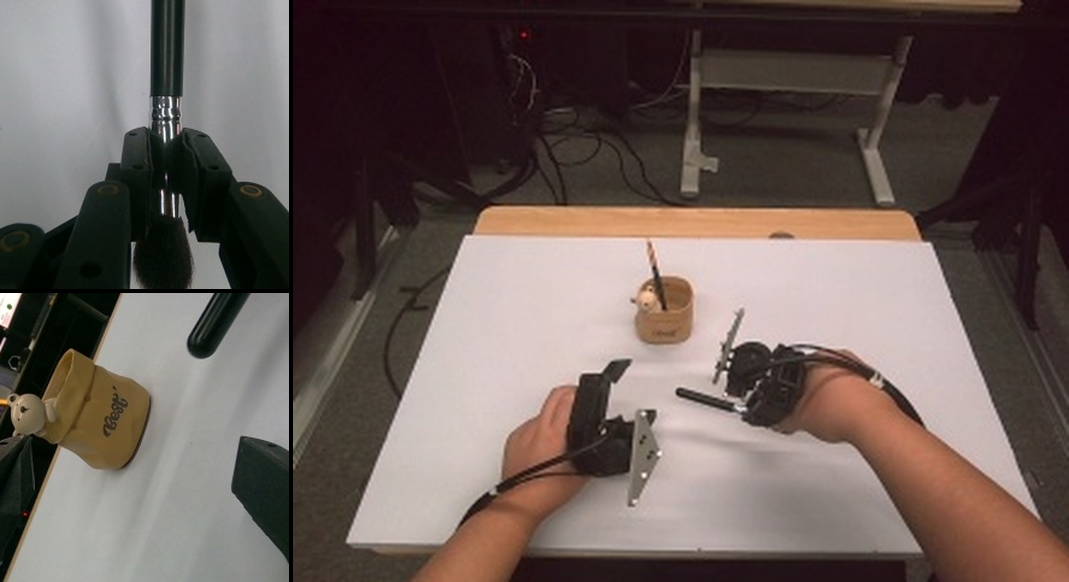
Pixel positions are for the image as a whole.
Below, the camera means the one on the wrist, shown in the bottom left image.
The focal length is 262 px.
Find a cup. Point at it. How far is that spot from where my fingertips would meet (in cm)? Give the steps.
Where the fingertips would meet: at (131, 455), depth ≈ 11.4 cm
Cup: at (106, 413), depth ≈ 19.9 cm
Ahead = object depth - fingertip depth = 19.9 - 11.4 = 8.5 cm
Right of the fingertips ≈ -1.1 cm
Down from the fingertips ≈ -2.6 cm
Total distance = √(ahead² + right² + down²) = √(8.5² + (-1.1)² + (-2.6)²) = 9.0 cm
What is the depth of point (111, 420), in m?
0.201
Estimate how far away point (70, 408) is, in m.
0.189
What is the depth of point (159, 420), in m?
0.206
